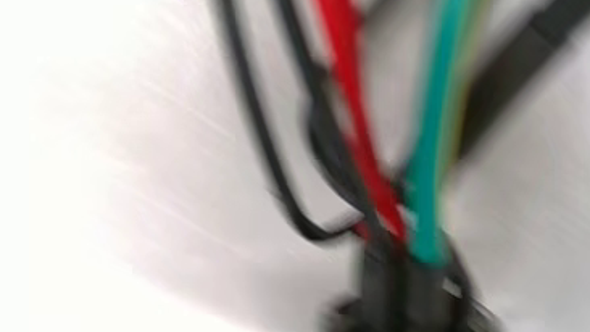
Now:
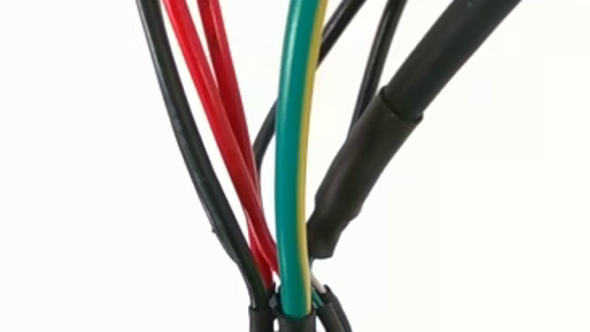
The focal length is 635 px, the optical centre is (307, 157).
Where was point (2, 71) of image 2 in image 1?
out of view
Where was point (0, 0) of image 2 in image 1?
out of view
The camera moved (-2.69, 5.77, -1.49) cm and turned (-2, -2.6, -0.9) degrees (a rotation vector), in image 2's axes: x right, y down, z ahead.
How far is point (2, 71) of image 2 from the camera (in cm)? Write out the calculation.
Match in image 1: out of view, so can't triangulate
Depth ≈ 19.3 cm
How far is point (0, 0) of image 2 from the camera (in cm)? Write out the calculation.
Match in image 1: out of view, so can't triangulate
Depth ≈ 17.5 cm
